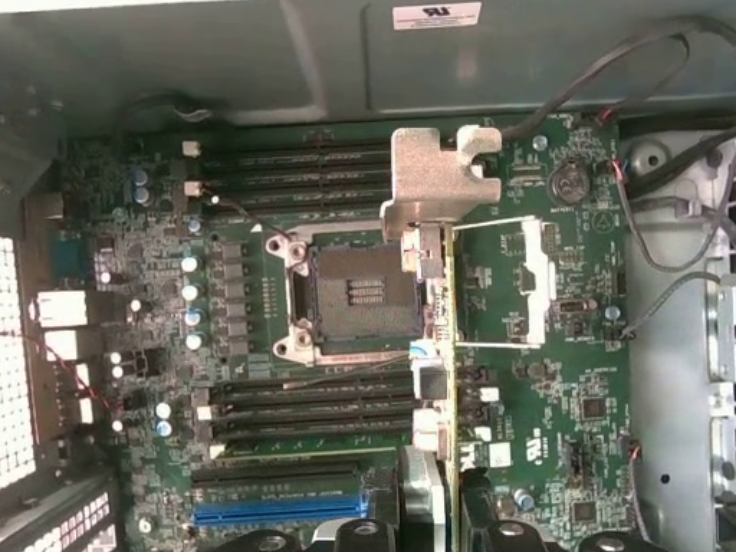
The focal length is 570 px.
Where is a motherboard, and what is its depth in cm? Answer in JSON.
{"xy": [262, 324], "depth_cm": 30.6}
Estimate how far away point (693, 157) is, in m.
0.32
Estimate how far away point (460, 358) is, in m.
0.31
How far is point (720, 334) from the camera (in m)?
0.24
